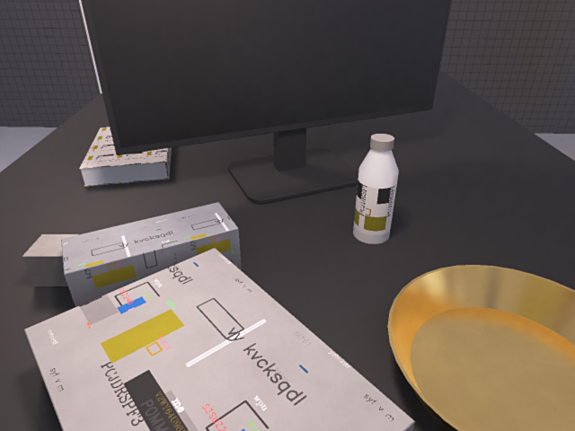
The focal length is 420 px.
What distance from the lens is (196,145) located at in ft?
3.054

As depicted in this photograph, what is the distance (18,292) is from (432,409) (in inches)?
19.21

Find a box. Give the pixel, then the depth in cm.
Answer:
[145,250], 48.0 cm

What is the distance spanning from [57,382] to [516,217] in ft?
2.136

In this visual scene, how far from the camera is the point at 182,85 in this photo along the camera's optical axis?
0.642 meters

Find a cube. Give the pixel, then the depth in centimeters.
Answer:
(47, 260), 50.9 centimeters

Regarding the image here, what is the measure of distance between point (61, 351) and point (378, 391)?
273mm

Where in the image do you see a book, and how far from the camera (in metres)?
[123,166], 0.763 metres

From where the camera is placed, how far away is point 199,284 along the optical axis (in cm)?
44.8

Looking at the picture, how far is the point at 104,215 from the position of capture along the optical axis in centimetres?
67.8

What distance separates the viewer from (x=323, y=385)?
13.42 inches

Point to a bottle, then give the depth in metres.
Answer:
(375, 191), 0.566 metres

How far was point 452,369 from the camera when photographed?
0.418m

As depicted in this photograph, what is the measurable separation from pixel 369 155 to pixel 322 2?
280 millimetres

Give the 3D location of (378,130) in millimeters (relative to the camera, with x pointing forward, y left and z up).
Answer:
(1011, -218, 203)

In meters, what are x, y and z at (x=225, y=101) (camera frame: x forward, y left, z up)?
(0.679, 0.099, 0.184)

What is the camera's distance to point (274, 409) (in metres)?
0.323

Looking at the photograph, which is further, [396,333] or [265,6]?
[265,6]

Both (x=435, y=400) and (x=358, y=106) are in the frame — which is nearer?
(x=435, y=400)

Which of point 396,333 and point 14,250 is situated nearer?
point 396,333

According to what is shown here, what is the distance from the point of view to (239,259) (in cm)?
54.3
